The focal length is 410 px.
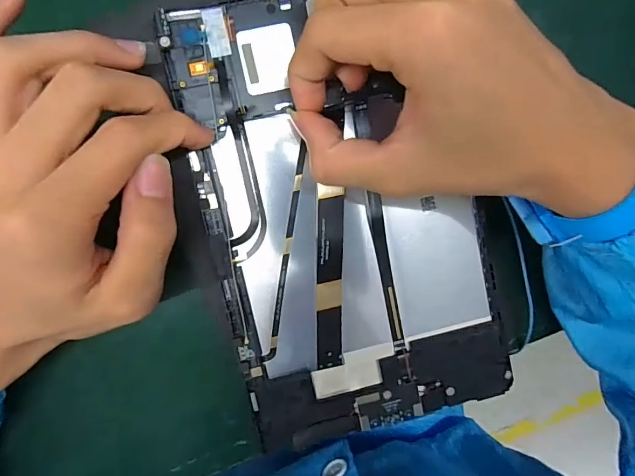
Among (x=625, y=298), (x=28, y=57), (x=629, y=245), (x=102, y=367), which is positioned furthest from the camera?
(x=102, y=367)

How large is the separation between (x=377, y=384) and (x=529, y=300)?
107mm

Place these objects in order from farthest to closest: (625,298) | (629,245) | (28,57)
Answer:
(625,298)
(629,245)
(28,57)

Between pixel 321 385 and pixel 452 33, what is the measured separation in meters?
0.187

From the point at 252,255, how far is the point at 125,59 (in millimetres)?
110

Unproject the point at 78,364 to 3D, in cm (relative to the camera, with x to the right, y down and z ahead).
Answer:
(-13.6, 7.1, 24.0)

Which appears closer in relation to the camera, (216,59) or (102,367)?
(216,59)

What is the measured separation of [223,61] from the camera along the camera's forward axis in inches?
8.01

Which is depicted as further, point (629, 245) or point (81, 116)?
point (629, 245)

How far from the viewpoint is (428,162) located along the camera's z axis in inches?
6.93

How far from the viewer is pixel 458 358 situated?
0.786 ft

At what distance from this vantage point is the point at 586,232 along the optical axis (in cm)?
19.4

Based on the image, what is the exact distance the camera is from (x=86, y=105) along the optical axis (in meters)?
0.153

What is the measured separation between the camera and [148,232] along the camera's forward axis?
0.175 metres

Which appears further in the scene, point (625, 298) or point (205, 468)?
point (205, 468)

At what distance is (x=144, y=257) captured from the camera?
0.176 meters

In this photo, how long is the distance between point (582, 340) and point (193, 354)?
0.774ft

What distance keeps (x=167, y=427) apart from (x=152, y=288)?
12.2 centimetres

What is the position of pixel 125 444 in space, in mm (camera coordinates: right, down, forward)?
(-114, 122, 254)

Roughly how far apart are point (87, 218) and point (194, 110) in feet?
0.257

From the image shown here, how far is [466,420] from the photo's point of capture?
387mm

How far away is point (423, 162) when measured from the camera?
177 mm

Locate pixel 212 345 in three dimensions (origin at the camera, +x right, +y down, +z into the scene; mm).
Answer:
(-66, 67, 265)
